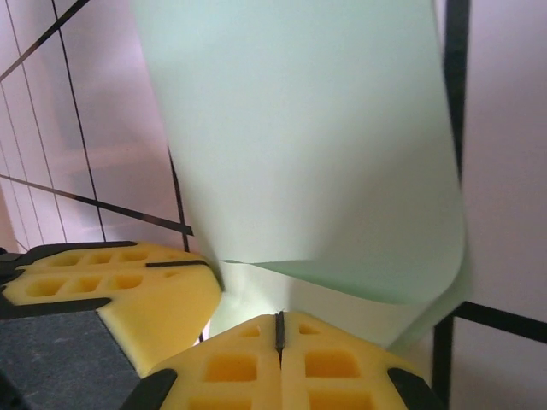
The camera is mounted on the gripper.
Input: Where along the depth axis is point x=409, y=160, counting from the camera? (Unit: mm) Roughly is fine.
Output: It's about 67 mm away.
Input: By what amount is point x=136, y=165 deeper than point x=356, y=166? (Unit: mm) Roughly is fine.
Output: 79 mm, approximately.
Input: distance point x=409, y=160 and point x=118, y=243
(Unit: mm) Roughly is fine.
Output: It comes to 119 mm.
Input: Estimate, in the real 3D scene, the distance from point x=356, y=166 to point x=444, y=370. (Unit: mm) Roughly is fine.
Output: 48 mm or so.
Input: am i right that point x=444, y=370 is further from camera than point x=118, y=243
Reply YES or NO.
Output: NO.
